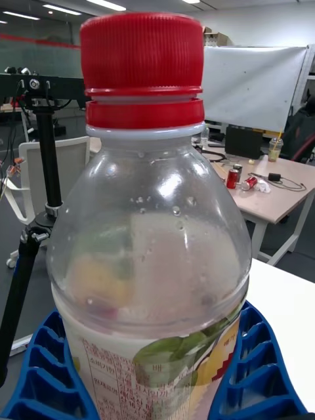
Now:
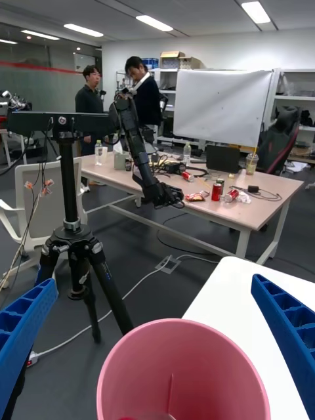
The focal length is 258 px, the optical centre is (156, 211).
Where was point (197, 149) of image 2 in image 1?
[219, 134]
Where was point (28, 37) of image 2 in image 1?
[50, 12]
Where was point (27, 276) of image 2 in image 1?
hidden
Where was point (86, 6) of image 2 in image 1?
out of view
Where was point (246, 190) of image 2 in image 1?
[266, 178]
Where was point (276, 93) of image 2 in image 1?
[309, 73]
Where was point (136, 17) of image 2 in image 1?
out of view
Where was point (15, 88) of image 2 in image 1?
[35, 66]
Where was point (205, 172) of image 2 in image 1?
[223, 156]
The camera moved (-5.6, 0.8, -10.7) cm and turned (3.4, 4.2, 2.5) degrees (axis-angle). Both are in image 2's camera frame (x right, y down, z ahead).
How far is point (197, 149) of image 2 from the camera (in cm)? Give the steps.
Same point in image 1: (219, 134)
Lens distortion: small
Corrected for the turn = (219, 134) rotated by (-3.4, -4.2, -2.5) degrees = (195, 149)
Parallax in x = 195 - 197 = -2 px, too small to triangulate
Depth ~ 646.6 cm
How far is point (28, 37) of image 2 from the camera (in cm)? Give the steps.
Same point in image 1: (50, 12)
Lens distortion: small
Corrected for the turn = (50, 12) rotated by (-3.4, -4.2, -2.5) degrees = (24, 34)
Parallax in x = 24 - 28 = -4 px, too small to triangulate
Depth ~ 624.6 cm
